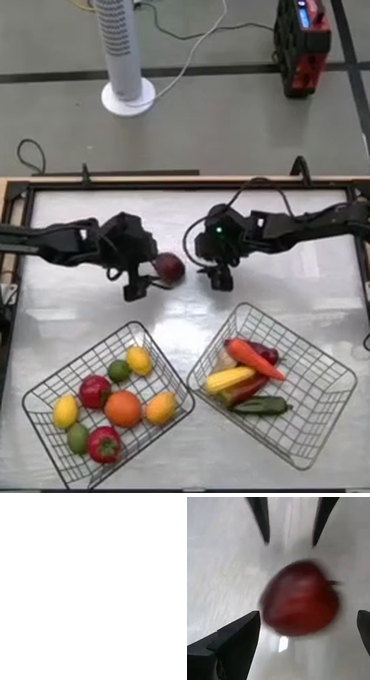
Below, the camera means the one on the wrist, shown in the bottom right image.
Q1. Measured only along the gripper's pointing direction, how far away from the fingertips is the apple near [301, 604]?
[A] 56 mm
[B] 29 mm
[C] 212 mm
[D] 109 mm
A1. [B] 29 mm

